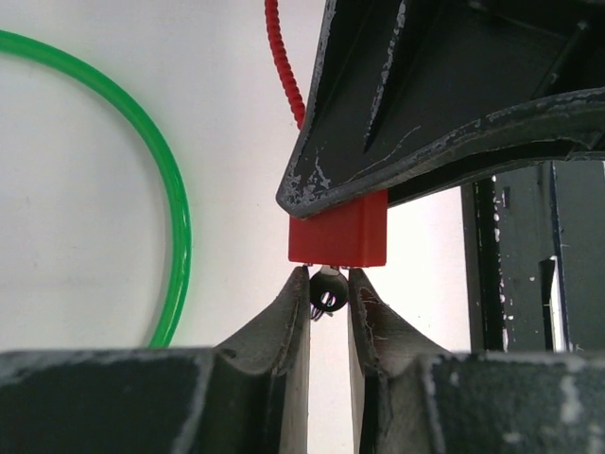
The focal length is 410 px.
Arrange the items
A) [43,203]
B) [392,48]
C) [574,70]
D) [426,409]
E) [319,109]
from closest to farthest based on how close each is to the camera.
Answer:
1. [426,409]
2. [574,70]
3. [392,48]
4. [319,109]
5. [43,203]

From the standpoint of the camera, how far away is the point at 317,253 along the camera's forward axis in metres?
0.136

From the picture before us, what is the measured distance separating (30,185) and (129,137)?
66mm

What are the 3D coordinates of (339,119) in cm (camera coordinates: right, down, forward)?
(1.1, -3.2, 12.1)

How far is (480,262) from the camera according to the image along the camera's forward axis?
12.83 inches

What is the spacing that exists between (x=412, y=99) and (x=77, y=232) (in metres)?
0.243

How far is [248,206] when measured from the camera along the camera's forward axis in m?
0.293

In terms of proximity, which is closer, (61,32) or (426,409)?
(426,409)

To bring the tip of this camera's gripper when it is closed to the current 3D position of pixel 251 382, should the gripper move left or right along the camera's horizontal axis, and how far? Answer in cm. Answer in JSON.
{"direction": "left", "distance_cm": 1.6}

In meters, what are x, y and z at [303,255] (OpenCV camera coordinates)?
(0.001, 0.010, 0.140)

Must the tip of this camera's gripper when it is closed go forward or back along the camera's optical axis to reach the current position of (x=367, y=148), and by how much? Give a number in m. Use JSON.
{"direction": "back", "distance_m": 0.035}

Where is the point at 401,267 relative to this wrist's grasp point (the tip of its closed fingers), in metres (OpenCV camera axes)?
(0.066, 0.013, 0.160)

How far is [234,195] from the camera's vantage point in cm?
29.2

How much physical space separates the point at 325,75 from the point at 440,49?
3.4 centimetres

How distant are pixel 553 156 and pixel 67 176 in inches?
10.91

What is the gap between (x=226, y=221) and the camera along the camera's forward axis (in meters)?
0.290

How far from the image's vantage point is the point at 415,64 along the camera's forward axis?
4.09 inches

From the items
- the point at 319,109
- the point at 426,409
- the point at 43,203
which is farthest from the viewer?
the point at 43,203

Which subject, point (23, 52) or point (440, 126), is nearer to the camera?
point (440, 126)

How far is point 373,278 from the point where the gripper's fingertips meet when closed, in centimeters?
16.3

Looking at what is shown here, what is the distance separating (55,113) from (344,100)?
0.775ft

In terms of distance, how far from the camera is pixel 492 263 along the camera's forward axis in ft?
1.063

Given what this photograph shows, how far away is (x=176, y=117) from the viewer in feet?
0.952

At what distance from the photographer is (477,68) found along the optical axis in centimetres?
9.3

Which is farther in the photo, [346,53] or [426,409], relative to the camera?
[346,53]

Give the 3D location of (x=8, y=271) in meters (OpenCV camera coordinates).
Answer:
(-0.180, 0.028, 0.263)

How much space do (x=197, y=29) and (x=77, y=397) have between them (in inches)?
12.31
